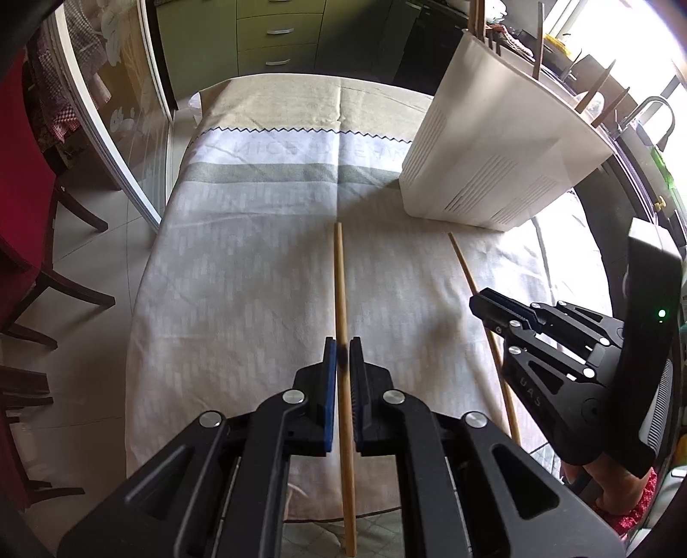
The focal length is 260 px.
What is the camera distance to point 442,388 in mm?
180

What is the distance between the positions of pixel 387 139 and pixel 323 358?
246 mm

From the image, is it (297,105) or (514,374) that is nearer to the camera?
(514,374)

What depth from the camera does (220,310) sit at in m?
0.171

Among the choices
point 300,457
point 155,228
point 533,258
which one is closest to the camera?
point 300,457

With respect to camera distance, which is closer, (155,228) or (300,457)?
(300,457)

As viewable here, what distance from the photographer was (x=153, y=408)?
138mm

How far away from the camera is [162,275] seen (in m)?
0.170

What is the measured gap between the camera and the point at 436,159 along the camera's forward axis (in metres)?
0.157

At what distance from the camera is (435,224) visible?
0.226 metres

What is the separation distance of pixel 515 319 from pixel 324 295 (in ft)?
0.443

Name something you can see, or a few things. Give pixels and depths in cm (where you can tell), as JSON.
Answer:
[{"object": "tap", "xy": [671, 116]}, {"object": "wooden chopstick", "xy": [341, 283], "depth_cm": 16.0}, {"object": "cloth-covered table", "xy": [241, 257], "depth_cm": 18.6}, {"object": "glass door", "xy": [120, 107]}, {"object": "holder", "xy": [493, 150], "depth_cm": 13.4}]

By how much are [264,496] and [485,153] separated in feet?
0.643

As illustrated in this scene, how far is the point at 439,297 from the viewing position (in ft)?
0.667

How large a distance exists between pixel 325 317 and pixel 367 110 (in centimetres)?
24.9

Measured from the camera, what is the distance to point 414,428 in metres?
0.063

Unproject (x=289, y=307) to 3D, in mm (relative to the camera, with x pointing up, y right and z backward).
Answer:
(-18, -36, -181)

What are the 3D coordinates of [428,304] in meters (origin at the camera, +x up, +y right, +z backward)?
(-0.018, 0.068, -0.200)
